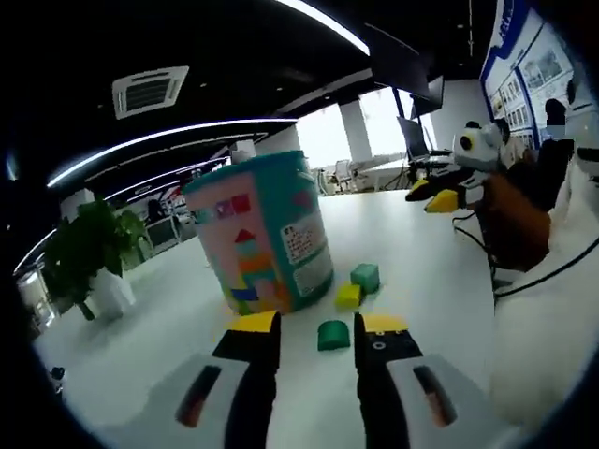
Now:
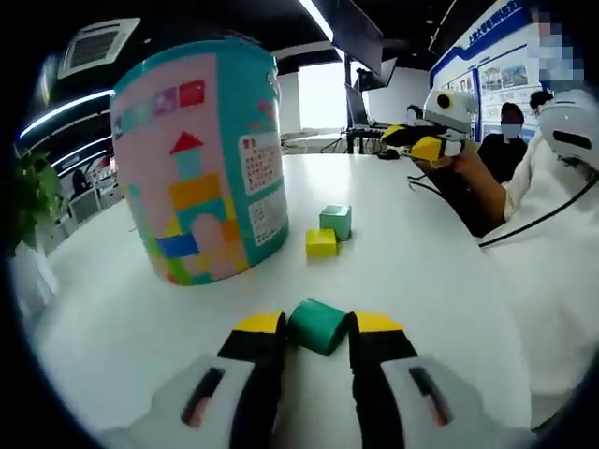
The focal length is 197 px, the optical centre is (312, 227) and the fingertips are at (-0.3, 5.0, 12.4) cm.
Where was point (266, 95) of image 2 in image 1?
[299, 189]
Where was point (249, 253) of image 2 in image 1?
[294, 302]
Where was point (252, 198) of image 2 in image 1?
[295, 267]
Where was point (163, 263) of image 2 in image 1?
[235, 302]
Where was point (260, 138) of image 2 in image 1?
[297, 224]
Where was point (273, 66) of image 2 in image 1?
[304, 159]
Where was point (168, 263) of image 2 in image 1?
[238, 303]
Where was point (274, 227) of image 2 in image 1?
[314, 284]
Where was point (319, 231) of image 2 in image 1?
[350, 286]
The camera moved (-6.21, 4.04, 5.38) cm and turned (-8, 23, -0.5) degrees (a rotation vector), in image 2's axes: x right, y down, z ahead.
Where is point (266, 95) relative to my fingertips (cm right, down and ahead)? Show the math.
Match in image 1: (299, 189)
Lens distortion: too large to triangulate
Estimated depth ≈ 13.9 cm
Right of the camera ≈ -4.0 cm
Down from the camera ≈ -11.3 cm
From the fingertips = (right, down, depth) − fingertips = (-4.0, -11.3, 13.9) − (-0.3, 5.0, 12.4) = (-3.7, -16.3, 1.5) cm
Between the fingers? no
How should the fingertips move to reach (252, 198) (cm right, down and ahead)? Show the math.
Match in image 1: (295, 267)
Lens distortion: small
Without the rotation = (295, 267) rotated by (8, -23, 0.5) degrees = (208, 241)
Parallax in x = 208 − 252 = -44 px
Pixels from centre = 208 − 312 = -104 px
Depth = (focal length × move right − pixels from centre × move ahead) ÷ parallax = (197 × (-6.21) − (-104) × 5.38) ÷ (-44) = (-1223.37 − (-559.52)) ÷ (-44) = -663.85 ÷ (-44) = 15.1 cm
Right of the camera ≈ -4.8 cm
Down from the camera ≈ -2.3 cm
From the fingertips = (right, down, depth) − fingertips = (-4.8, -2.3, 15.1) − (-0.3, 5.0, 12.4) = (-4.5, -7.3, 2.7) cm
Between the fingers? no
